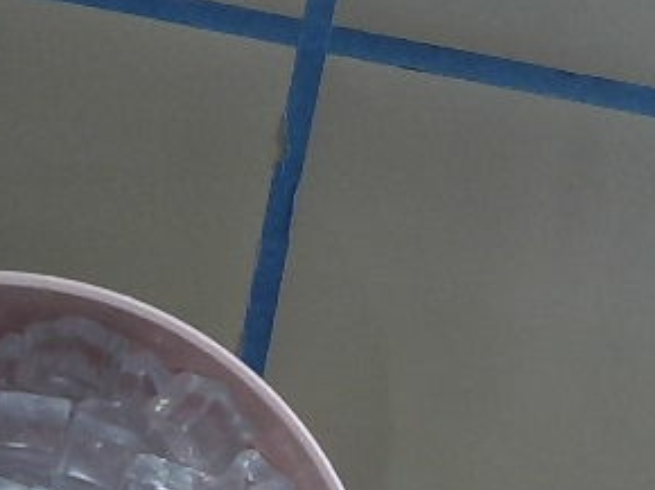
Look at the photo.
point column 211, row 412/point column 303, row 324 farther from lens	point column 303, row 324
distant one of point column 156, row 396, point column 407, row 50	point column 407, row 50
